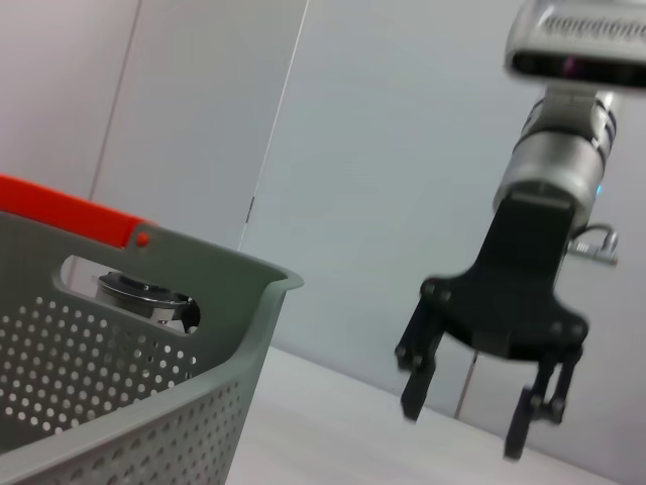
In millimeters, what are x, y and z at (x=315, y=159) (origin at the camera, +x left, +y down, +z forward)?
(1, -129, 901)

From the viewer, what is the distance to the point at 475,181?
0.829 metres

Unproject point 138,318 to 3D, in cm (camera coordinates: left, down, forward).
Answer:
(11.7, 4.7, 40.7)

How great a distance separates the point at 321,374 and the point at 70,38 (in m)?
0.519

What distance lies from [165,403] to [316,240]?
26.93 inches

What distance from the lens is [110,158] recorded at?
23.86 inches

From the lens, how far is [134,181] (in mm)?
650

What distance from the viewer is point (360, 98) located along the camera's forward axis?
2.897 ft

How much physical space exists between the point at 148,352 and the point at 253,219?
1.774ft

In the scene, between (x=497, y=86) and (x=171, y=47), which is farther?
(x=497, y=86)

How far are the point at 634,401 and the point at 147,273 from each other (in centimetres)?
64.2

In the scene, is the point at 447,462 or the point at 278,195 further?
the point at 278,195

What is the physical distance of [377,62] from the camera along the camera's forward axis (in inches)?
34.57

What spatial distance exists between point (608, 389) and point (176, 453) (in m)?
0.674

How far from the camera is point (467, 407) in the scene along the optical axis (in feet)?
2.686

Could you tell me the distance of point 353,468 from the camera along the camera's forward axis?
1.896 ft

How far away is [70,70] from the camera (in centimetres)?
52.9

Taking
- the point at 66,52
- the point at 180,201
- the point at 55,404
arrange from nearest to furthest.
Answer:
the point at 55,404 < the point at 66,52 < the point at 180,201

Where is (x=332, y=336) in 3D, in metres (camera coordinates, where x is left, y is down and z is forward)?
(-0.024, 0.130, 0.883)

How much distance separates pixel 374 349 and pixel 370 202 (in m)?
0.207

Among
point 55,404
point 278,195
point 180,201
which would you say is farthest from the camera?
point 278,195

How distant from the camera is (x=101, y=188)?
1.982ft
